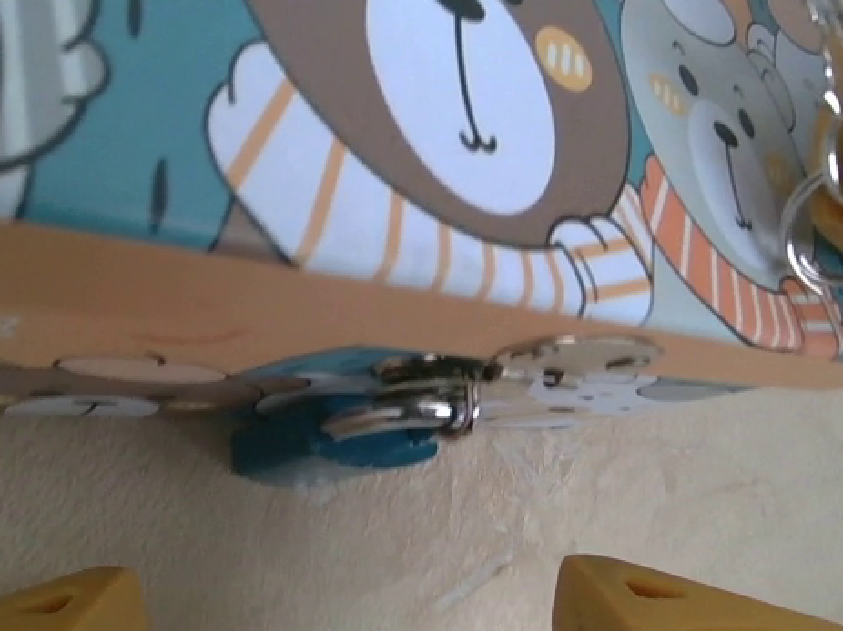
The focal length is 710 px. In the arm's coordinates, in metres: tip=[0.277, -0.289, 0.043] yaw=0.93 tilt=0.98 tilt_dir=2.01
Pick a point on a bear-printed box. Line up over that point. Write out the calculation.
Bear-printed box: pixel (472, 64)
Spot straight below the gripper: (245, 594)
Error right in the picture ≈ -0.018 m (as if seen from straight overhead; perspective puts the point's pixel right of the landing spot)
Error up in the picture ≈ 0.045 m
Picture right, in the arm's axes = (cos(yaw), sin(yaw)) = (cos(0.93), sin(0.93)) = (0.598, 0.802)
Picture up, in the arm's axes = (-sin(yaw), cos(yaw)) = (-0.802, 0.598)
Move = error right × picture right + error up × picture up = -0.018 × (0.598, 0.802) + 0.045 × (-0.802, 0.598) = (-0.047, 0.012) m
Goal = tip + move = (0.277, -0.289) + (-0.047, 0.012) = (0.230, -0.277) m
Length of the move = √((-0.047)² + 0.012²) = 0.049 m
Lined up before the move (within 0.02 m)? 0.049 ≥ 0.02, so no
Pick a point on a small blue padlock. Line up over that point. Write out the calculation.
Small blue padlock: pixel (310, 446)
Spot straight below the gripper: (245, 594)
Error right in the picture ≈ -0.006 m (as if seen from straight overhead; perspective puts the point's pixel right of the landing spot)
Error up in the picture ≈ 0.019 m
Picture right, in the arm's axes = (cos(yaw), sin(yaw)) = (cos(0.93), sin(0.93)) = (0.598, 0.802)
Picture up, in the arm's axes = (-sin(yaw), cos(yaw)) = (-0.802, 0.598)
Move = error right × picture right + error up × picture up = -0.006 × (0.598, 0.802) + 0.019 × (-0.802, 0.598) = (-0.019, 0.007) m
Goal = tip + move = (0.277, -0.289) + (-0.019, 0.007) = (0.258, -0.282) m
Length of the move = √((-0.019)² + 0.007²) = 0.02025 m
Lined up before the move (within 0.02 m)? 0.02025 ≥ 0.02, so no
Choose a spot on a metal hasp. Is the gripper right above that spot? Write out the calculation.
Metal hasp: pixel (439, 402)
Spot straight below the gripper: (245, 594)
Error right in the picture ≈ 0.000 m
Error up in the picture ≈ 0.022 m
Picture right, in the arm's axes = (cos(yaw), sin(yaw)) = (cos(0.93), sin(0.93)) = (0.598, 0.802)
Picture up, in the arm's axes = (-sin(yaw), cos(yaw)) = (-0.802, 0.598)
Move = error right × picture right + error up × picture up = 0.000 × (0.598, 0.802) + 0.022 × (-0.802, 0.598) = (-0.018, 0.013) m
Goal = tip + move = (0.277, -0.289) + (-0.018, 0.013) = (0.259, -0.276) m
Length of the move = √((-0.018)² + 0.013²) = 0.022 m
Lined up (within 0.02 m)? 0.022 ≥ 0.02, so no
